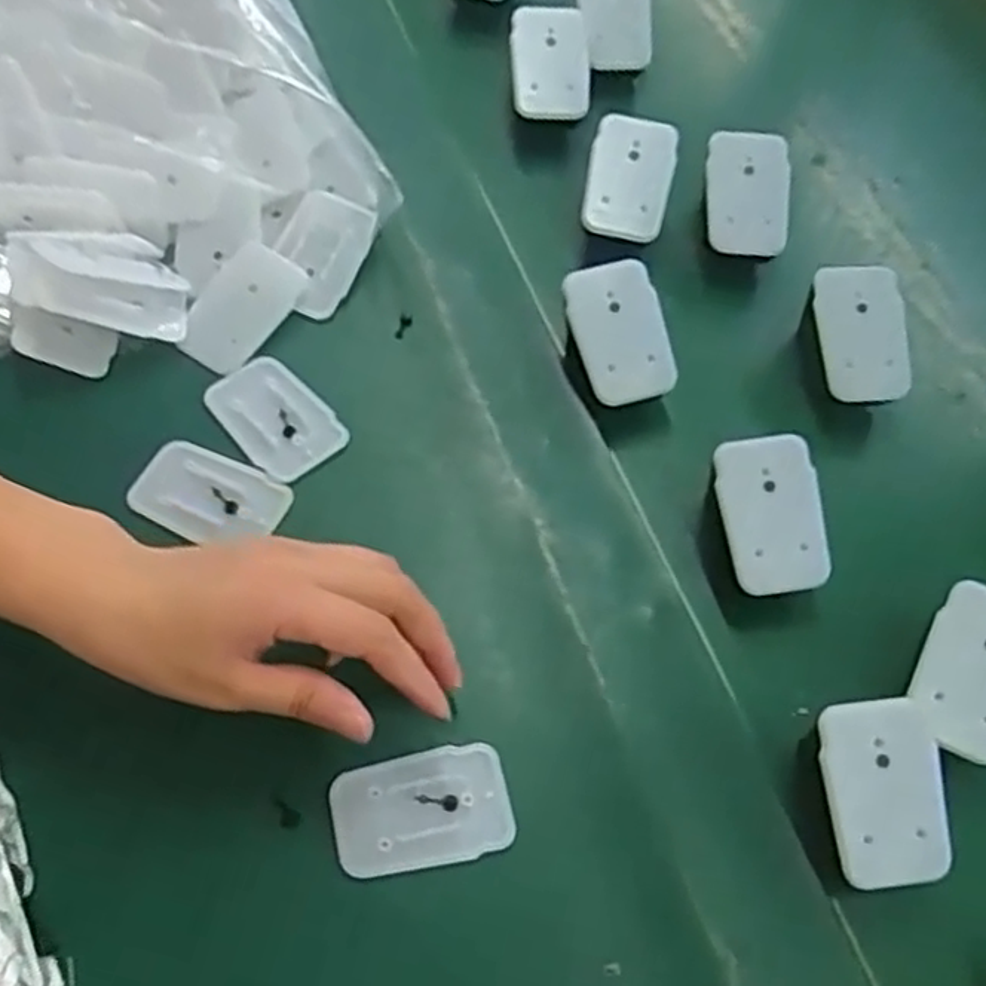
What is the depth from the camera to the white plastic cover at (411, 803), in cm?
37.3
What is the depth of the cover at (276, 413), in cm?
46.0
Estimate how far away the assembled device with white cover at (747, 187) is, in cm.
51.0
